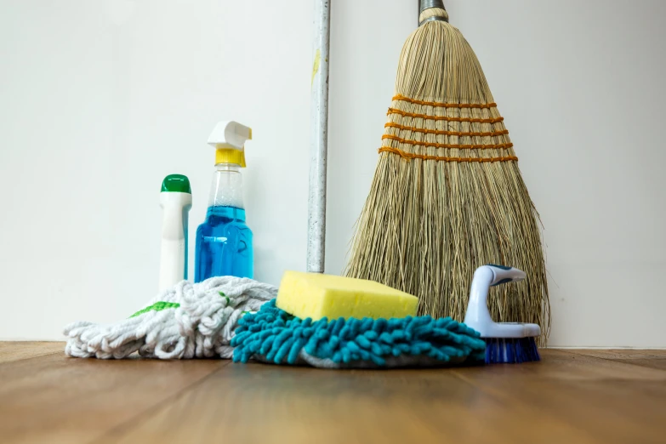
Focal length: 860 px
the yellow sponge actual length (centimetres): 17
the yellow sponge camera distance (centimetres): 104
